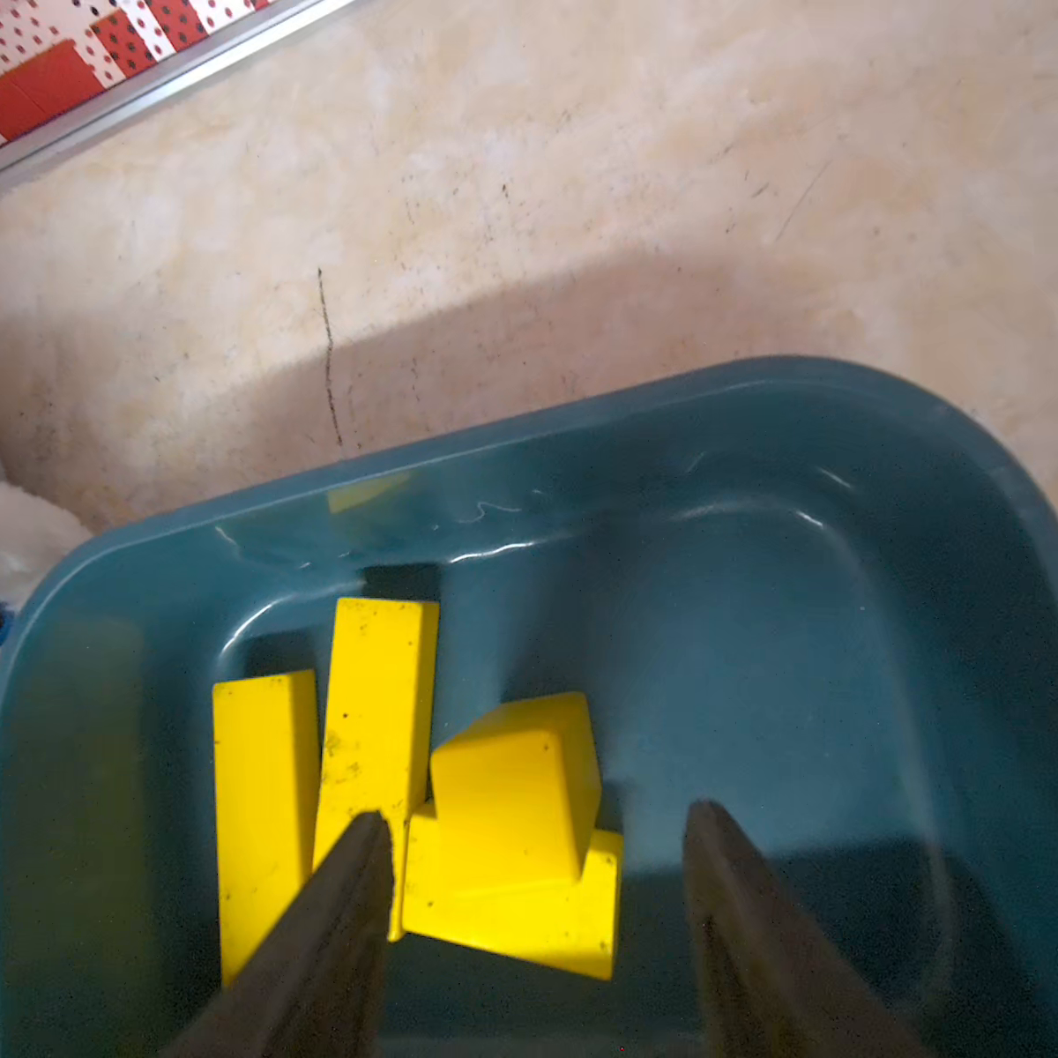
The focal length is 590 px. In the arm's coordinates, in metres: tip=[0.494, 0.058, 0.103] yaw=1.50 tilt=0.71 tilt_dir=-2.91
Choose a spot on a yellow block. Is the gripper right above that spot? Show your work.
Yellow block: at (264, 711)
Where the gripper would land: (567, 815)
Error right in the picture ≈ -0.105 m
Error up in the picture ≈ 0.013 m
Picture right, in the arm's axes = (cos(yaw), sin(yaw)) = (cos(1.50), sin(1.50)) = (0.071, 0.997)
Picture up, in the arm's axes = (-sin(yaw), cos(yaw)) = (-0.997, 0.071)
Move = error right × picture right + error up × picture up = -0.105 × (0.071, 0.997) + 0.013 × (-0.997, 0.071) = (-0.020, -0.104) m
New position = tip + move = (0.494, 0.058) + (-0.020, -0.104) = (0.474, -0.046) m
Length of the move = √((-0.020)² + (-0.104)²) = 0.106 m
Lined up (within 0.02 m)? 0.106 ≥ 0.02, so no
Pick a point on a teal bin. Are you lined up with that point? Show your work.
Teal bin: at (757, 548)
Where the gripper would land: (567, 815)
Error right in the picture ≈ 0.046 m
Error up in the picture ≈ 0.058 m
Picture right, in the arm's axes = (cos(yaw), sin(yaw)) = (cos(1.50), sin(1.50)) = (0.071, 0.997)
Picture up, in the arm's axes = (-sin(yaw), cos(yaw)) = (-0.997, 0.071)
Move = error right × picture right + error up × picture up = 0.046 × (0.071, 0.997) + 0.058 × (-0.997, 0.071) = (-0.055, 0.050) m
New position = tip + move = (0.494, 0.058) + (-0.055, 0.050) = (0.439, 0.108) m
Length of the move = √((-0.055)² + 0.050²) = 0.074 m
Lined up (within 0.02 m)? 0.074 ≥ 0.02, so no
